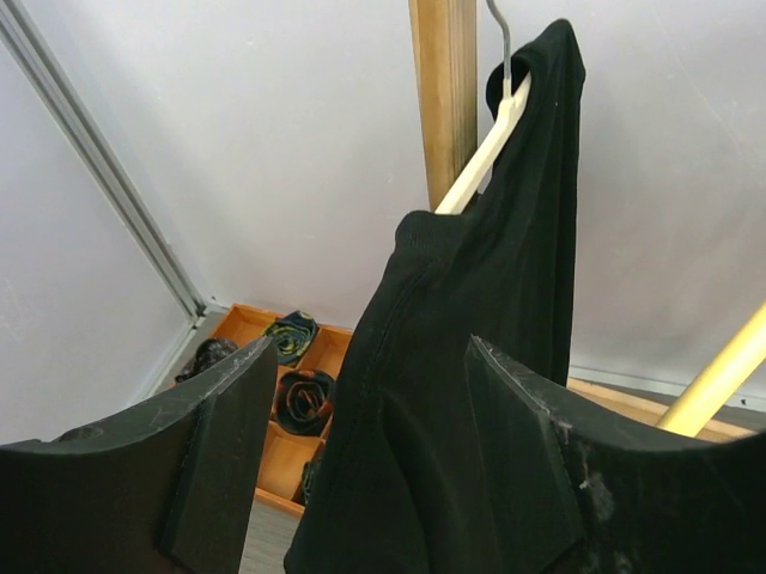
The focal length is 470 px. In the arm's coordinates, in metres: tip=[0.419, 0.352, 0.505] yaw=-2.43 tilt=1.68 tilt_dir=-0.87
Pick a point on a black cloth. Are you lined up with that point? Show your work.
Black cloth: at (405, 487)
Going straight down, the gripper lands at: (369, 348)
Offset right in the image ≈ 0.004 m
Offset up in the image ≈ -0.018 m
Image right, in the arm's axes = (cos(yaw), sin(yaw)) = (cos(-2.43), sin(-2.43)) = (-0.757, -0.653)
Image up, in the arm's axes = (-sin(yaw), cos(yaw)) = (0.653, -0.757)
Move = offset right × image right + offset up × image up = 0.004 × (-0.757, -0.653) + (-0.018) × (0.653, -0.757) = (-0.015, 0.011) m
New position = tip + move = (0.419, 0.352) + (-0.015, 0.011) = (0.404, 0.363) m
Distance to move = √((-0.015)² + 0.011²) = 0.019 m
Lined up (within 0.02 m)? 0.019 < 0.02, so yes
